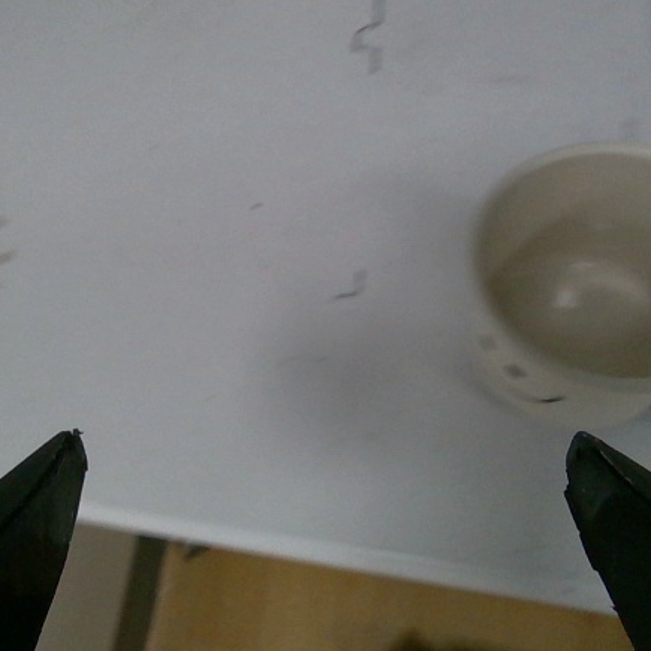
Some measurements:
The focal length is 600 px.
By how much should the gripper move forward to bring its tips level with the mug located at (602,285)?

15.4 cm

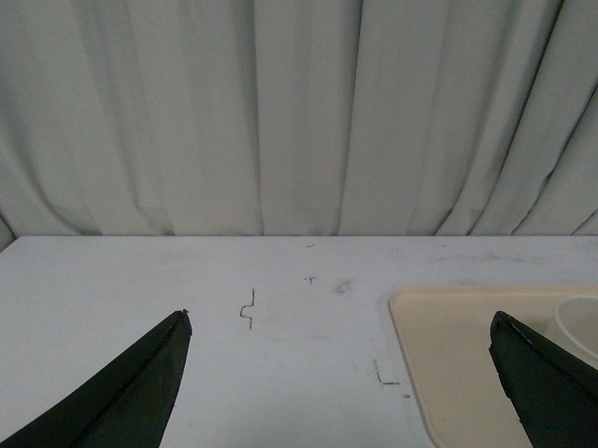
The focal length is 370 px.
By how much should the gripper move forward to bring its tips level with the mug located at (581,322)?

19.6 cm

